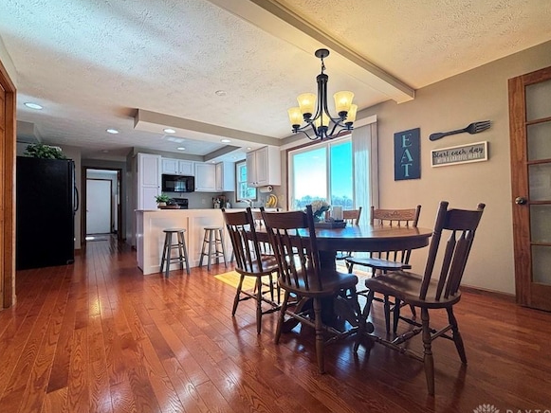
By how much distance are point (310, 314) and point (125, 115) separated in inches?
153

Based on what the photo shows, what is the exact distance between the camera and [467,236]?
1406mm

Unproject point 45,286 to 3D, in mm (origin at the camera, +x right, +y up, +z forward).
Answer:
(-2780, -966, 3205)

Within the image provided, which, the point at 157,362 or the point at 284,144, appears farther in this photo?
the point at 284,144

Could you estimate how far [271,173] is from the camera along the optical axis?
536 centimetres

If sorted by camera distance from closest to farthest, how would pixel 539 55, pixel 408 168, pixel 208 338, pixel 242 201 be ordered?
pixel 208 338, pixel 539 55, pixel 408 168, pixel 242 201

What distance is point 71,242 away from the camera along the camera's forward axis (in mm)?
4551

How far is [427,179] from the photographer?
3.09 meters

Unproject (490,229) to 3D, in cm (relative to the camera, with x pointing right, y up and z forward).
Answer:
(220, -24, 262)

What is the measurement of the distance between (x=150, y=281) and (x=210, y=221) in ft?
4.53

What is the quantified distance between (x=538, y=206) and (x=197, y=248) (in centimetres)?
421

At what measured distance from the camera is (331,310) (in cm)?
199

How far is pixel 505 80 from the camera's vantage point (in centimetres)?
249

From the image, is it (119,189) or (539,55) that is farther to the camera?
(119,189)

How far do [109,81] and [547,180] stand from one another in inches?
176

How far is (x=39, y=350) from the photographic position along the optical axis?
1726 mm

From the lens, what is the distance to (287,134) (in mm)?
5145

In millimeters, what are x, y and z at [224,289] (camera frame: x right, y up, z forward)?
(-587, -953, 3019)

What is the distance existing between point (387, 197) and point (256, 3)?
8.93ft

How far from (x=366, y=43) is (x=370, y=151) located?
5.41 ft

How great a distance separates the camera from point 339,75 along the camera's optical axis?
2822 millimetres

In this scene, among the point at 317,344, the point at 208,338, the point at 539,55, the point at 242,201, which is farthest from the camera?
the point at 242,201

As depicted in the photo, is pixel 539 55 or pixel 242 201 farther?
pixel 242 201
